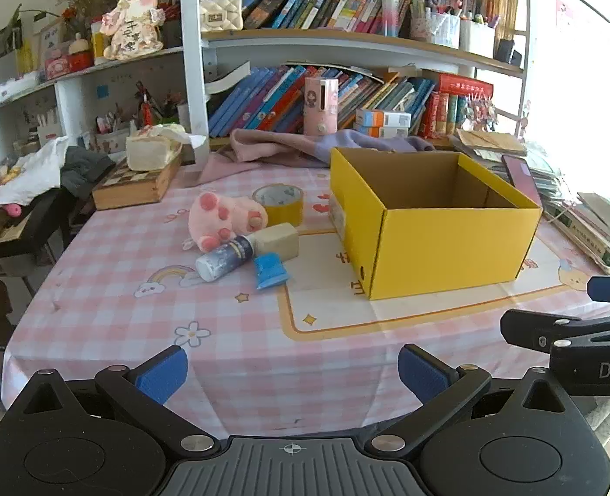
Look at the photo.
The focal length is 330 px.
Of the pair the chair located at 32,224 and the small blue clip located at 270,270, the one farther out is the chair.
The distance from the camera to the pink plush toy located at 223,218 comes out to 415 mm.
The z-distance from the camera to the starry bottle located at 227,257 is 392 mm.
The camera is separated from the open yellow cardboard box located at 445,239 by 335 mm.
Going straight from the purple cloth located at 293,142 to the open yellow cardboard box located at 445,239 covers 462 mm.
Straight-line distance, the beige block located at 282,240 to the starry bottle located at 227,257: 71 mm.
